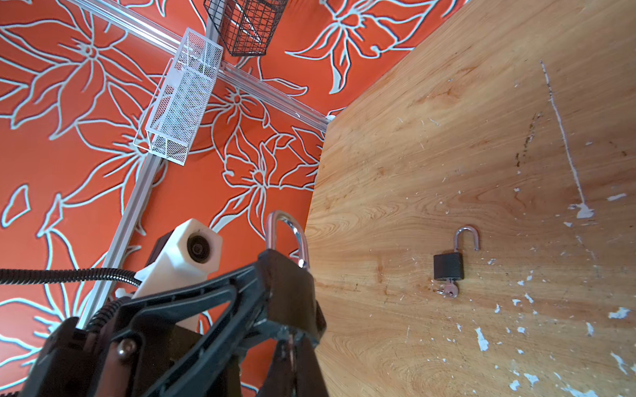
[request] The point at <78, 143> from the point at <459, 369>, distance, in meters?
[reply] Approximately 0.796 meters.
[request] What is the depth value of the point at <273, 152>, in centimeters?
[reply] Depth: 79.1 centimeters.
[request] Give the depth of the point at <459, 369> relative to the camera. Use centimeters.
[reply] It's about 28.5 centimeters away.
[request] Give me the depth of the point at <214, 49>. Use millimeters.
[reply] The camera is 664 millimeters from the point at <214, 49>.
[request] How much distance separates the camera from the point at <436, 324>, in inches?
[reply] Somewhere near 12.7 inches.
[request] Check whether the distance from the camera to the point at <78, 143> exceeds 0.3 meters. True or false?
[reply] true
